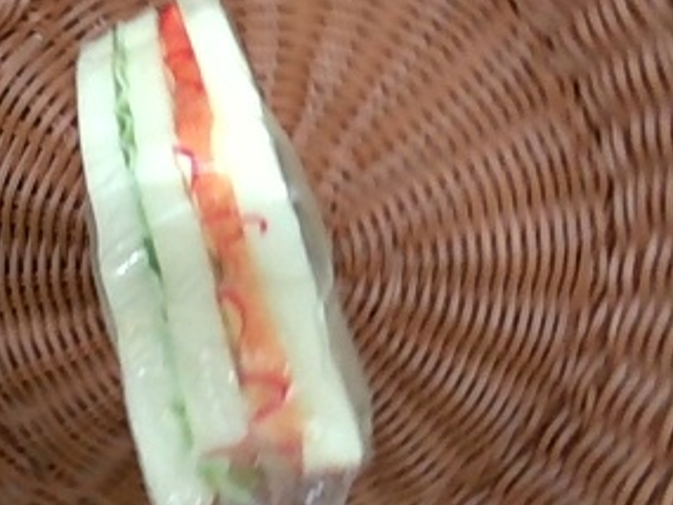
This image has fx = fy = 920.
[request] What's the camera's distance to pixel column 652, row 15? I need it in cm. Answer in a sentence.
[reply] I'd estimate 26.4 centimetres.
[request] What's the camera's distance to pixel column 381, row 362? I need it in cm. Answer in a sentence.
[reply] I'd estimate 30.8 centimetres.
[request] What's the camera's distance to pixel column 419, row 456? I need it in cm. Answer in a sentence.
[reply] I'd estimate 31.7 centimetres.
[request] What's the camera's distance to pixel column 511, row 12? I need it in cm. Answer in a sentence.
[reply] I'd estimate 29.2 centimetres.
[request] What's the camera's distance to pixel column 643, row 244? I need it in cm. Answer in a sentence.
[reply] I'd estimate 30.0 centimetres.
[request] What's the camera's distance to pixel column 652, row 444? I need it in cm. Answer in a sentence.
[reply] I'd estimate 29.2 centimetres.
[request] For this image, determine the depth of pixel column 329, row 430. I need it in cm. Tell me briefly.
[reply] Approximately 19.2 centimetres.
